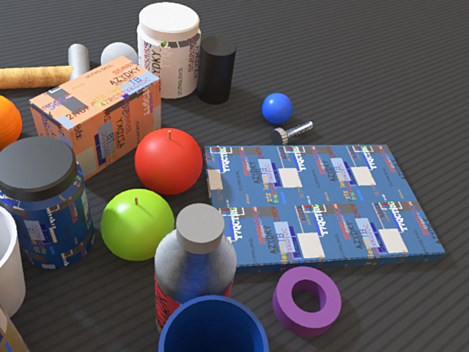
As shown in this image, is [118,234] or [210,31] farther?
[210,31]

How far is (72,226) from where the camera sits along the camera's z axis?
0.35 meters

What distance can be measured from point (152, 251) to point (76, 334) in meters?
0.09

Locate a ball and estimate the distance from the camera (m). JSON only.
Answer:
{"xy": [277, 108], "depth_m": 0.529}

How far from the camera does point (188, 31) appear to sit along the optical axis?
500mm

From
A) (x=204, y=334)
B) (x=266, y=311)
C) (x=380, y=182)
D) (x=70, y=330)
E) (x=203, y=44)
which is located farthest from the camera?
(x=203, y=44)

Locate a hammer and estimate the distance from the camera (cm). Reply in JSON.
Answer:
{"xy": [47, 73], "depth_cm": 53.2}

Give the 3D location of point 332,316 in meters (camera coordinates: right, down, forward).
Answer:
(0.085, 0.122, 0.363)

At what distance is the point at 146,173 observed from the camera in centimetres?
41.6

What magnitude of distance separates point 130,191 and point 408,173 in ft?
1.14

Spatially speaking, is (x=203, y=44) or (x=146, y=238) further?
(x=203, y=44)

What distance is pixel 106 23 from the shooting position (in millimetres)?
674

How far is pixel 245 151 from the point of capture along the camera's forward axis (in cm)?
49.4

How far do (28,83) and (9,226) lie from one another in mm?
277

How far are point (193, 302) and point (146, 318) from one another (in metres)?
0.12

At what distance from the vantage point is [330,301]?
1.223 feet

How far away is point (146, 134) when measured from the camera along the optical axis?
0.50 metres

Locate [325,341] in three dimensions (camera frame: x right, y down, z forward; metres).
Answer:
(0.080, 0.145, 0.367)

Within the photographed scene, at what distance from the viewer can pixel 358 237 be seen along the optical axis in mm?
430
